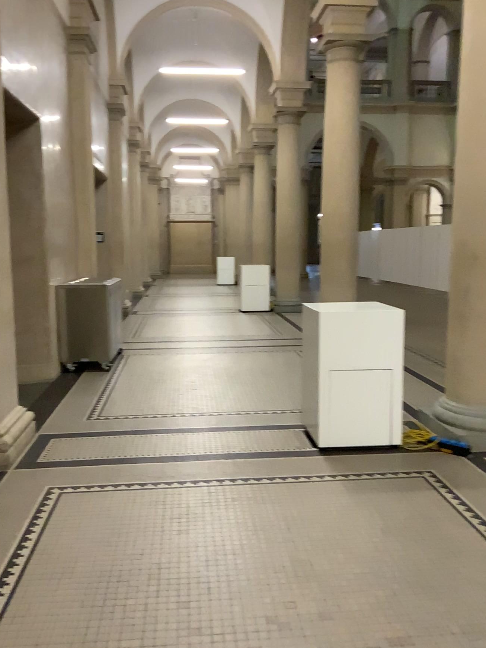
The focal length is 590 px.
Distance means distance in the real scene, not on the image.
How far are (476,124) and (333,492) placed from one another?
107 inches

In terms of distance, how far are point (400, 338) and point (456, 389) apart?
2.29 feet

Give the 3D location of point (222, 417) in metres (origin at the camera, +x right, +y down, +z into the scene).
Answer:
(-0.17, 0.75, 4.81)

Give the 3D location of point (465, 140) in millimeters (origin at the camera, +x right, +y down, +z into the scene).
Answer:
(1580, -1302, 4216)

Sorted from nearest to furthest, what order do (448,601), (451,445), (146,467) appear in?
1. (448,601)
2. (146,467)
3. (451,445)

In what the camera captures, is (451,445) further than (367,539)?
Yes

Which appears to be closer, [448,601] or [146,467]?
[448,601]

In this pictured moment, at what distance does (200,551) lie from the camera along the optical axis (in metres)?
2.85

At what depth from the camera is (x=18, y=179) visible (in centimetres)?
448

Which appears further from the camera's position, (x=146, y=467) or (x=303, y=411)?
(x=303, y=411)

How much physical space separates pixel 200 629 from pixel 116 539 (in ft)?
2.67

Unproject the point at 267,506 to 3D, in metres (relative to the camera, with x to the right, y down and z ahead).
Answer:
(0.13, 1.02, 3.33)

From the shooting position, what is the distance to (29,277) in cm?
482

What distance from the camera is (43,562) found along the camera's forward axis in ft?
9.03

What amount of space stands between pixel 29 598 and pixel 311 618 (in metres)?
1.16

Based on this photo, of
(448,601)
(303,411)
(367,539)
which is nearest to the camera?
(448,601)

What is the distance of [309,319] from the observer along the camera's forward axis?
444cm

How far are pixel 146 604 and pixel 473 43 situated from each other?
4.02 meters

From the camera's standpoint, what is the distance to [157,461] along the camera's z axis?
4002 mm

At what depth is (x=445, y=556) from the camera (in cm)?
280

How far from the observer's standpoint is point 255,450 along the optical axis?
167 inches

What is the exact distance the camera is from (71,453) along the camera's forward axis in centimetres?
414

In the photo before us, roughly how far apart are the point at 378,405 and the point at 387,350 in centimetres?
40
